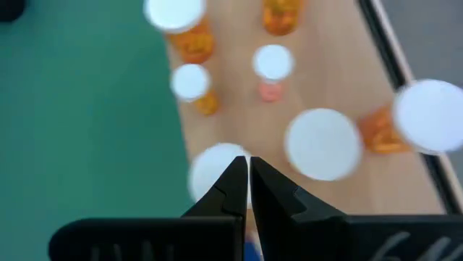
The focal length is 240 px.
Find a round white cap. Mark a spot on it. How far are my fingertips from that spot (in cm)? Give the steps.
Where the fingertips would meet: pixel (253, 170), depth ≈ 10.9 cm
Round white cap: pixel (273, 60), depth ≈ 16.4 cm
Ahead = object depth - fingertip depth = 16.4 - 10.9 = 5.5 cm
Right of the fingertips ≈ 2.0 cm
Down from the fingertips ≈ -6.7 cm
Total distance = sqrt(ahead^2 + right^2 + down^2) = sqrt(5.5^2 + 2.0^2 + (-6.7)^2) = 8.9 cm
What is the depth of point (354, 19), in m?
0.226
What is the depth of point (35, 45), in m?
0.455
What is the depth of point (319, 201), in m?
0.065
